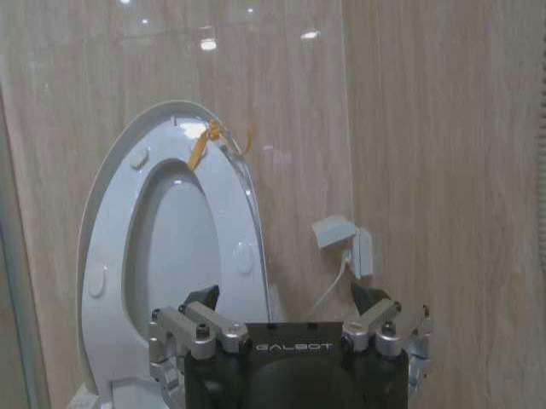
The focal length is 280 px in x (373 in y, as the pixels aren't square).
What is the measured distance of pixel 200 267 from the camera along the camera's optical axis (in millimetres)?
613

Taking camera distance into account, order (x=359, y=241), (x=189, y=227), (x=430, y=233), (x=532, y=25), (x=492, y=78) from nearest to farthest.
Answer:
(x=532, y=25) < (x=492, y=78) < (x=430, y=233) < (x=189, y=227) < (x=359, y=241)

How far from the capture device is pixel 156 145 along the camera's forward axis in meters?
0.61

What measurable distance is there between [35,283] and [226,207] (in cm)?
75.2

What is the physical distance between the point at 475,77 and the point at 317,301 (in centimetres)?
63.5

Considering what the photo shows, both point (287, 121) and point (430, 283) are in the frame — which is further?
point (287, 121)

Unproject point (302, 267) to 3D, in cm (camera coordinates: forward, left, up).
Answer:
(88.8, -8.5, -14.2)

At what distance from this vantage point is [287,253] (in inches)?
34.98

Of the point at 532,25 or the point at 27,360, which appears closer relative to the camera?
the point at 532,25

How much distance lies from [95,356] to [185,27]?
72.0cm

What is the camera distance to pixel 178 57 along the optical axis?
85.9cm

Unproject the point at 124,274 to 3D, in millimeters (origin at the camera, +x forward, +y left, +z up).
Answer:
(561, 311, -102)

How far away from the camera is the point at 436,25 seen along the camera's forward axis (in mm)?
461

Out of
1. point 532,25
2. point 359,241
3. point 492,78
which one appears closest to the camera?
point 532,25

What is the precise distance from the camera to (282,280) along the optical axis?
890 mm

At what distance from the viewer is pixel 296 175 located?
0.89 meters

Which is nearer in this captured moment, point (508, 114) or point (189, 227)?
point (508, 114)

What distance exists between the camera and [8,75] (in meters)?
0.83

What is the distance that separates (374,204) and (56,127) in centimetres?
98.4

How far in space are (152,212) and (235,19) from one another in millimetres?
538

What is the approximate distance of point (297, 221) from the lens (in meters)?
0.89

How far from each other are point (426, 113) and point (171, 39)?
742 millimetres

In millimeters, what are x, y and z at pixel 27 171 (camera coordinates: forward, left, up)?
(858, 780, 86)
